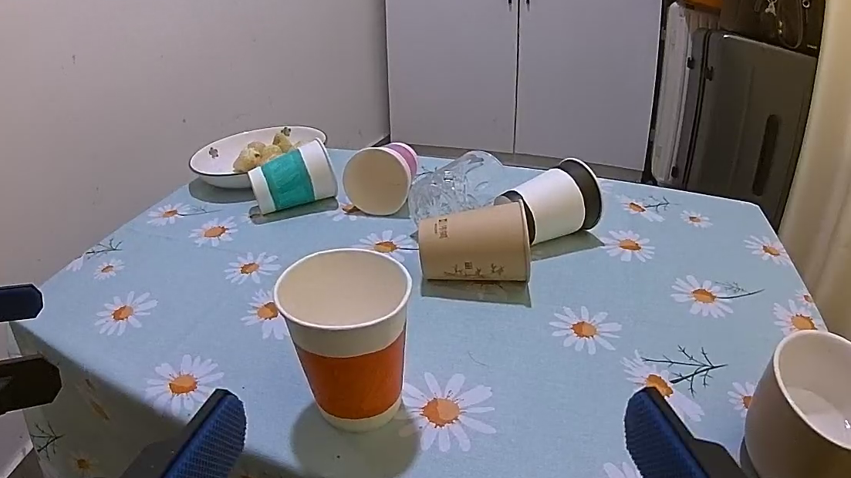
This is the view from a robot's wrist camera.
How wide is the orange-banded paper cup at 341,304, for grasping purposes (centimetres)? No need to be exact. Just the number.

6

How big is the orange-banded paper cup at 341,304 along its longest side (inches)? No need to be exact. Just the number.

4

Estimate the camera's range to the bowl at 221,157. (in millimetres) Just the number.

673

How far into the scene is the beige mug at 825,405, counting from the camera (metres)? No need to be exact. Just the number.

0.23

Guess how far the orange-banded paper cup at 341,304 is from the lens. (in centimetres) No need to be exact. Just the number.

28

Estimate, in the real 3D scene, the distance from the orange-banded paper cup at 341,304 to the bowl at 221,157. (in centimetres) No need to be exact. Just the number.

52

